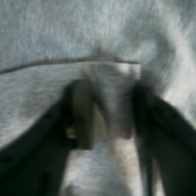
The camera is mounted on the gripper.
### Which one's nearer, the T-shirt @ column 112, row 31 or the point at column 150, row 113? Answer in a sentence.
It's the point at column 150, row 113.

### Give the 3D distance separating the T-shirt @ column 112, row 31 and the point at column 150, row 113. No need to be exact. Answer in a sentence.
I'd say 66 mm.

### Given 40 mm, is the point at column 132, row 109 nearer the camera than that?
no

